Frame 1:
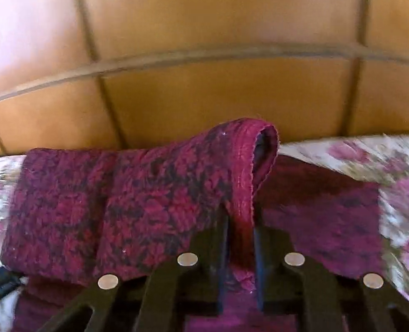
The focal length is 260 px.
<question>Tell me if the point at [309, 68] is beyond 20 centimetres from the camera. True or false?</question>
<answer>True.</answer>
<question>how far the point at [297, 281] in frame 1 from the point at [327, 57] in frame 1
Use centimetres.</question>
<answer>29.7 centimetres.</answer>
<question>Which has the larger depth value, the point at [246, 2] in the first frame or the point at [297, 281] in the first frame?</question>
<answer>The point at [246, 2] in the first frame.</answer>
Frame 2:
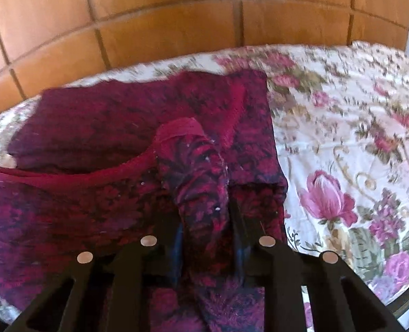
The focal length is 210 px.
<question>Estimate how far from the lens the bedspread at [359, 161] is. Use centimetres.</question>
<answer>21.2 centimetres.</answer>
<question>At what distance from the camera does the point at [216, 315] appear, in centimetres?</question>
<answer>11.6 centimetres.</answer>
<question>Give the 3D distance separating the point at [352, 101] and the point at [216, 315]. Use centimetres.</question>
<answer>38.3 centimetres.</answer>
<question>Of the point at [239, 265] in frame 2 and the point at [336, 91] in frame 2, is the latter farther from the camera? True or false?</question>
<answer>True.</answer>
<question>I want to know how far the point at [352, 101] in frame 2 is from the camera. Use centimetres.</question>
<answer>30.0 centimetres.</answer>
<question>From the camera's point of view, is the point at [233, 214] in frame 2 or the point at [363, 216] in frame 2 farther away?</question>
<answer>The point at [363, 216] in frame 2.</answer>
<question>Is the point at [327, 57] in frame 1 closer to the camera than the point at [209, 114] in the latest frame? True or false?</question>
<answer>False.</answer>
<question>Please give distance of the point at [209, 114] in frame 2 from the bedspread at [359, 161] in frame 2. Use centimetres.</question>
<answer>19.4 centimetres.</answer>
